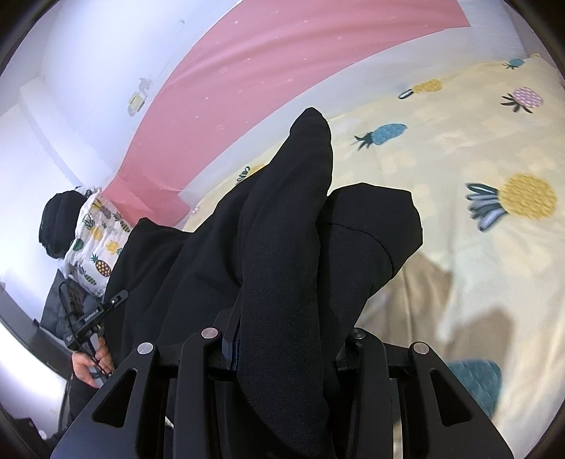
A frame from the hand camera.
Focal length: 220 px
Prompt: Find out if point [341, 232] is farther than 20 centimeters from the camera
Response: no

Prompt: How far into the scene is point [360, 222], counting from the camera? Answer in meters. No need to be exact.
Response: 0.11 meters, roughly.

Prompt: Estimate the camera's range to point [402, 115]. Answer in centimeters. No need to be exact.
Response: Approximately 48 centimeters.

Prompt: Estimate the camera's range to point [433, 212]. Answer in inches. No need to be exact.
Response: About 11 inches.

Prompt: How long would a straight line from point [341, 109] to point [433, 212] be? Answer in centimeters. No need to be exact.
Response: About 60 centimeters, straight-line.

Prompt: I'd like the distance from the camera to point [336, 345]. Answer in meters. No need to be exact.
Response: 0.08 meters, roughly.

